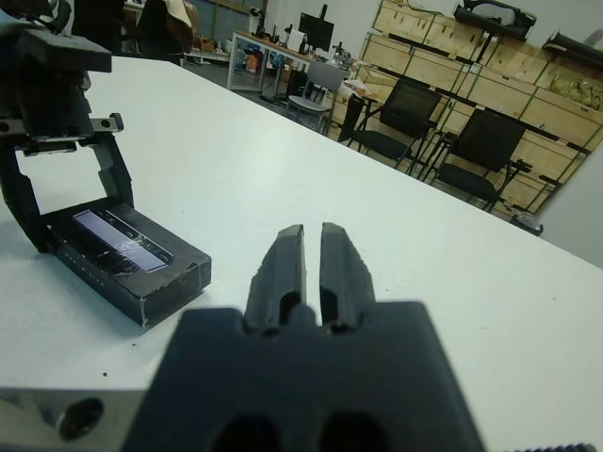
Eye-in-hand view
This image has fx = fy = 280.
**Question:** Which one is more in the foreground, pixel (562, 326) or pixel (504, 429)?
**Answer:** pixel (504, 429)

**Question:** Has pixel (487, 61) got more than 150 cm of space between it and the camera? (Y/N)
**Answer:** Y

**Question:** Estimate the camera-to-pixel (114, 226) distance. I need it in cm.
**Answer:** 20.2 cm

